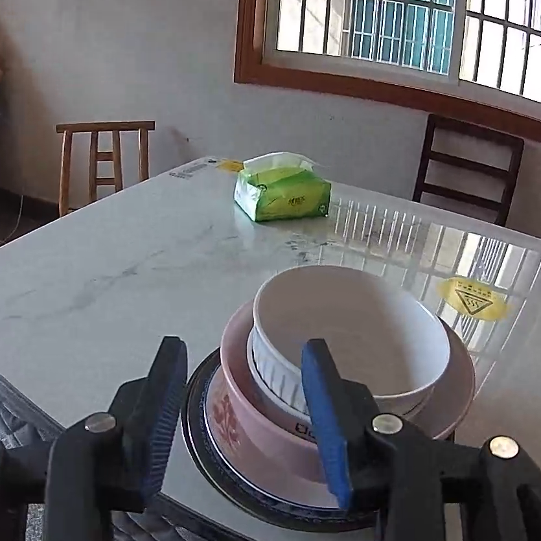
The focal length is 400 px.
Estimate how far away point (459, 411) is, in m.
0.170
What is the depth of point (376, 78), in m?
1.181
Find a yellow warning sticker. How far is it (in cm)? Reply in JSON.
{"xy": [473, 299], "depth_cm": 44.4}
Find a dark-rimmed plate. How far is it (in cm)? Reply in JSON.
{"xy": [203, 448], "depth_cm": 23.0}
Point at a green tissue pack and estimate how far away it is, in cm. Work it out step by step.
Pixel: (286, 195)
Edge pixels: (278, 152), (285, 219)
Span in pixels = √((285 - 278)² + (219 - 152)²) = 67 px
Physical span ≈ 10.5 cm
Distance from the camera = focal length × physical span / span in pixels = 400 × 10.5 / 67 = 62.7 cm
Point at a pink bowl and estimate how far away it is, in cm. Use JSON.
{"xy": [263, 434], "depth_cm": 17.7}
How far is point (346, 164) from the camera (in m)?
1.311
